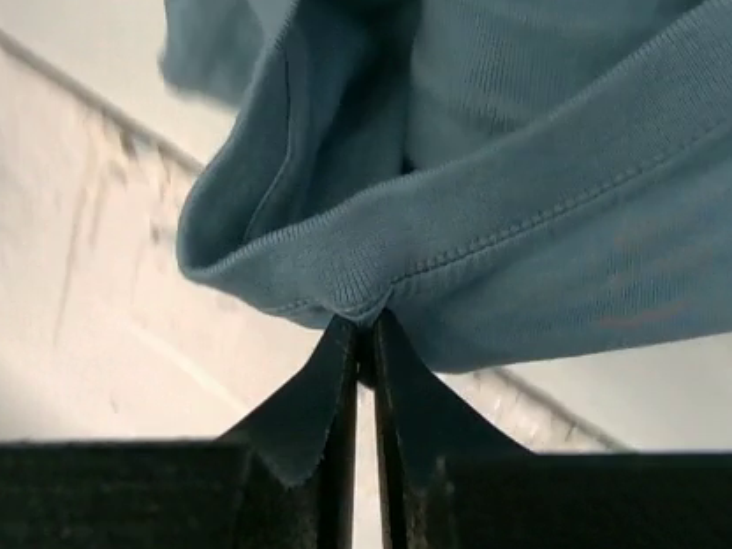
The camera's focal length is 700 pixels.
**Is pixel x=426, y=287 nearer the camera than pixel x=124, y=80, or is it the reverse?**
pixel x=426, y=287

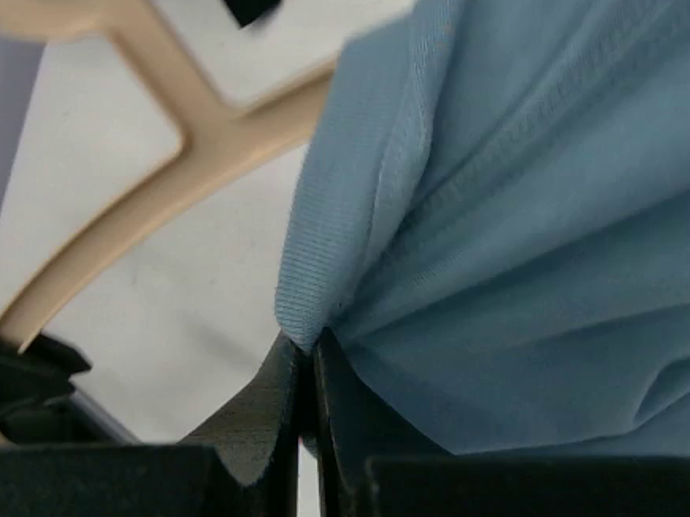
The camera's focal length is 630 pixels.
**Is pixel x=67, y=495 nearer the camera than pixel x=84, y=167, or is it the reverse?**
pixel x=67, y=495

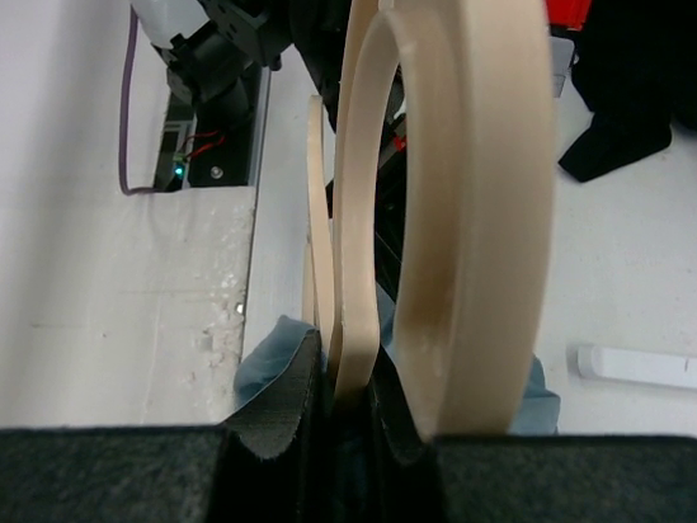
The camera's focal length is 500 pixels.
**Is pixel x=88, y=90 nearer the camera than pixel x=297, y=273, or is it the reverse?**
pixel x=297, y=273

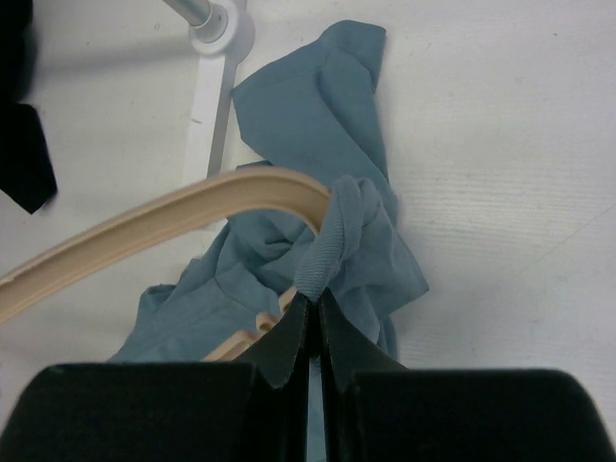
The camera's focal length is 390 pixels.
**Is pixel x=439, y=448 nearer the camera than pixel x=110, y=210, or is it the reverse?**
pixel x=439, y=448

